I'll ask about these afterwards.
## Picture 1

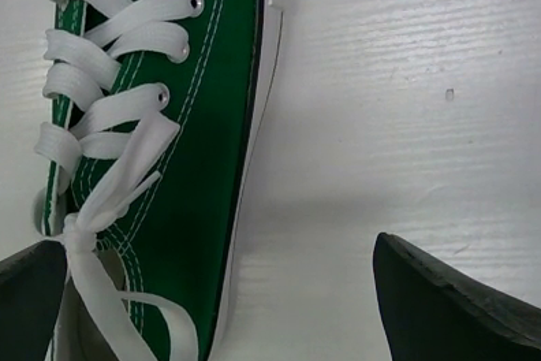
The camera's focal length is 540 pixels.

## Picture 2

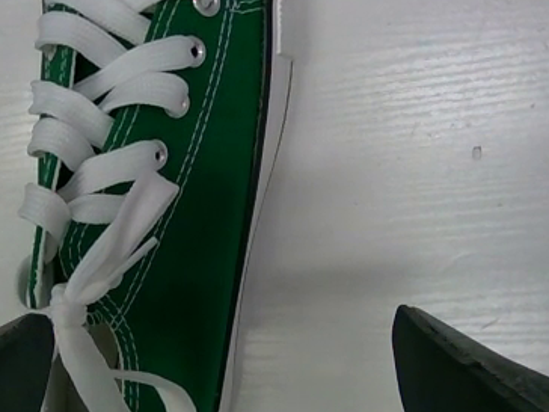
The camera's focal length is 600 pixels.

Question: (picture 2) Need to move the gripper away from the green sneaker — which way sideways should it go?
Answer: right

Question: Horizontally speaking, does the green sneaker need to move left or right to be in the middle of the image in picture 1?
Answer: right

